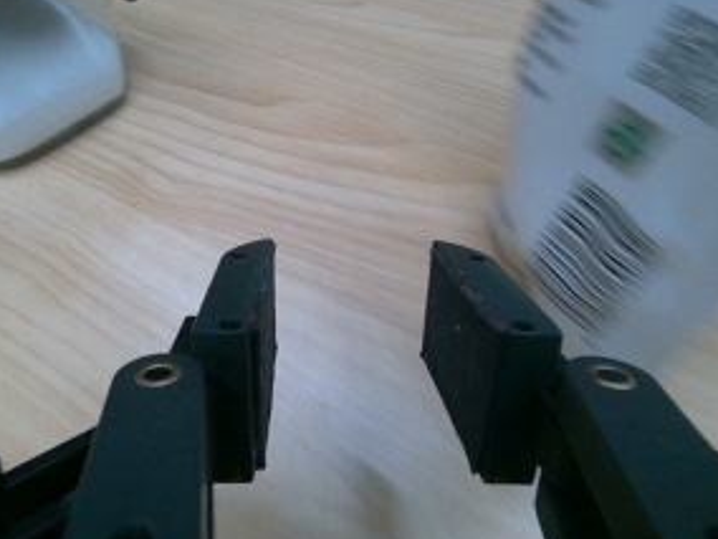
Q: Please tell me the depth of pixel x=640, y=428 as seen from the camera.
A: 6.5 centimeters.
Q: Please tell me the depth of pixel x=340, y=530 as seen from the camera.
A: 11.7 centimeters.
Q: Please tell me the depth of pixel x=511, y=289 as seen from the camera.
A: 9.0 centimeters.
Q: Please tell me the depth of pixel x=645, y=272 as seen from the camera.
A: 12.1 centimeters.
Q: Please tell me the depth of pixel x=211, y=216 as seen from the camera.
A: 17.3 centimeters.
